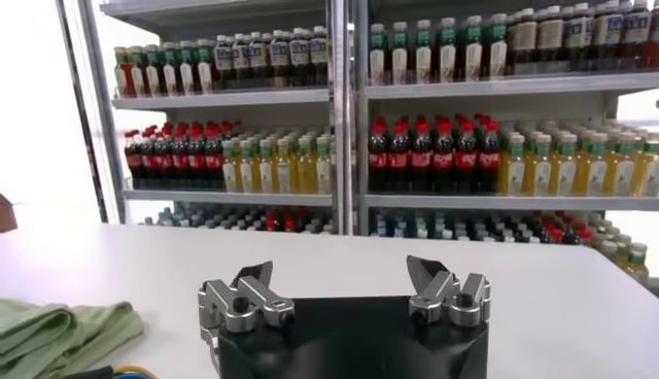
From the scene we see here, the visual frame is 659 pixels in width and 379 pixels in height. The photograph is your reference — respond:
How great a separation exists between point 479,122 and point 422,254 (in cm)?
79.7

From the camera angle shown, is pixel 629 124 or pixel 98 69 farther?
pixel 98 69

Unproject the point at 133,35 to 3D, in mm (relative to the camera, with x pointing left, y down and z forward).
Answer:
(1056, -820, 1765)

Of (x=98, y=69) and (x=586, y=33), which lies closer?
(x=586, y=33)

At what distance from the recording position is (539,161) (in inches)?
40.33

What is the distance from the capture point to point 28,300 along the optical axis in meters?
0.48

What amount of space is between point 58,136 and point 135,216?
70.0cm

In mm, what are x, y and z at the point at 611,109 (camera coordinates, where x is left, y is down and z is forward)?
(-1039, -303, 1247)

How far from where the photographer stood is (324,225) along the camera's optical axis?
1329 mm

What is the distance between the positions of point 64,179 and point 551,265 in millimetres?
2719

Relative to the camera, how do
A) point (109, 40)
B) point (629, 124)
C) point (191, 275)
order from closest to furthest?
point (191, 275) < point (629, 124) < point (109, 40)

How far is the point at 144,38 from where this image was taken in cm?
172.8

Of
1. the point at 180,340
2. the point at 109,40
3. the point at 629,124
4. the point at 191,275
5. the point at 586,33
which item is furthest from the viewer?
the point at 109,40

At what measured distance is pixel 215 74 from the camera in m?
1.23

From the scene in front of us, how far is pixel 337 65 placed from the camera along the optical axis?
3.192ft

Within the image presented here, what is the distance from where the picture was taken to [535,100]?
1.28m

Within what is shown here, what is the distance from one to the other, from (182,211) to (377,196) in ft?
3.21

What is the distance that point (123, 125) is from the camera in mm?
2035

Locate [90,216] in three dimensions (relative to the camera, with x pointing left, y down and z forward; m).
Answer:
(1.637, 0.175, 2.251)

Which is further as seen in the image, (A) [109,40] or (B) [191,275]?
(A) [109,40]

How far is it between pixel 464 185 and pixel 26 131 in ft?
8.75

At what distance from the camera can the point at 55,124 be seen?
83.17 inches

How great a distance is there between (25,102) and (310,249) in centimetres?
251.5
